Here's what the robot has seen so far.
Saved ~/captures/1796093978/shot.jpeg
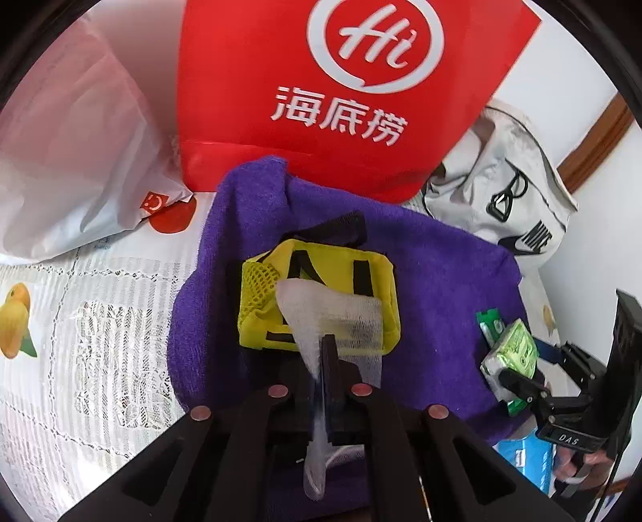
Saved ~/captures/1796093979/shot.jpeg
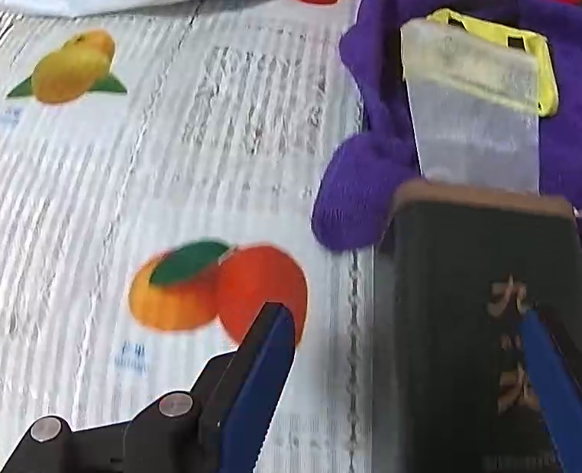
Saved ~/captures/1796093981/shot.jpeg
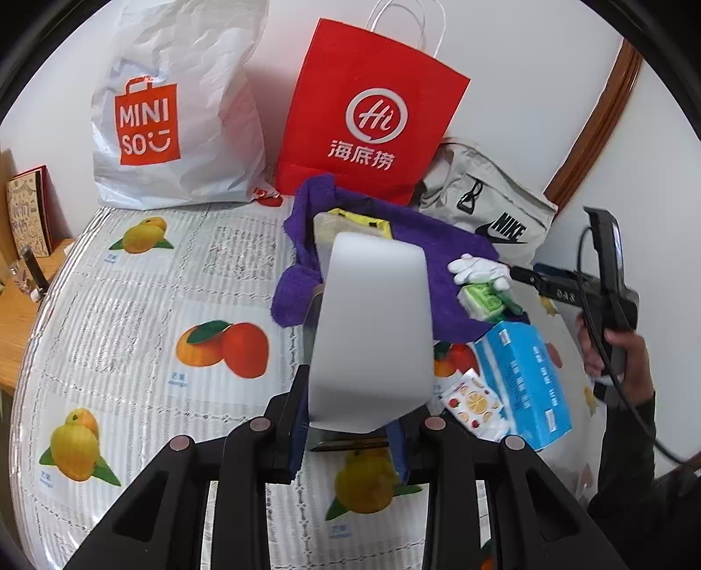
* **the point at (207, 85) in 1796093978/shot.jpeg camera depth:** 4.1in
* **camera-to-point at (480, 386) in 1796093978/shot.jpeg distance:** 7.2in
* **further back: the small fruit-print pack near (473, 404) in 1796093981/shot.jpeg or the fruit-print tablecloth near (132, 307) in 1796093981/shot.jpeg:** the small fruit-print pack
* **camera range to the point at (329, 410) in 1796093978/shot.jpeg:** 2.8in
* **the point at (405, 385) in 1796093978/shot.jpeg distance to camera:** 6.3in
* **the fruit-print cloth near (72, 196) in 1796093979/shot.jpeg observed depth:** 9.2in
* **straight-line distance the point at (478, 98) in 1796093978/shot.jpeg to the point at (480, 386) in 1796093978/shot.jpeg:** 10.0in
